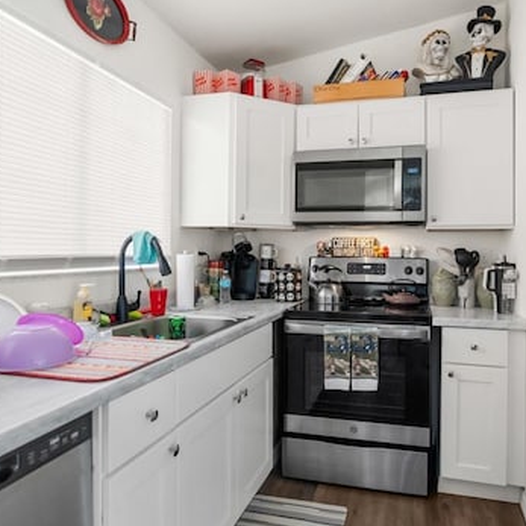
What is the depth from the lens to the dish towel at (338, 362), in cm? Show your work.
Opposite edges: (337, 327), (337, 390)
True size across the view ≈ 32.7 cm
Apparent size = 390 - 327 = 63 px
Focal length ≈ 430 px
Distance from the camera = focal length · true size / apparent size = 430 · 32.7 / 63 = 223.2 cm
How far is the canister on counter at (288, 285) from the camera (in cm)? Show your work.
Opposite edges: (288, 264), (288, 302)
True size across the view ≈ 23.8 cm
Apparent size = 302 - 264 = 38 px
Distance from the camera = focal length · true size / apparent size = 430 · 23.8 / 38 = 269.3 cm
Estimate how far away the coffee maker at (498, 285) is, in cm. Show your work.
Opposite edges: (503, 256), (498, 313)
True size across the view ≈ 31.1 cm
Apparent size = √((503 - 498)² + (313 - 256)²) = 57 px
Distance from the camera = focal length · true size / apparent size = 430 · 31.1 / 57 = 234.6 cm
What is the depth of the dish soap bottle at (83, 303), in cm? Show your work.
Opposite edges: (82, 283), (82, 322)
True size across the view ≈ 15.8 cm
Apparent size = 322 - 283 = 39 px
Distance from the camera = focal length · true size / apparent size = 430 · 15.8 / 39 = 174.2 cm
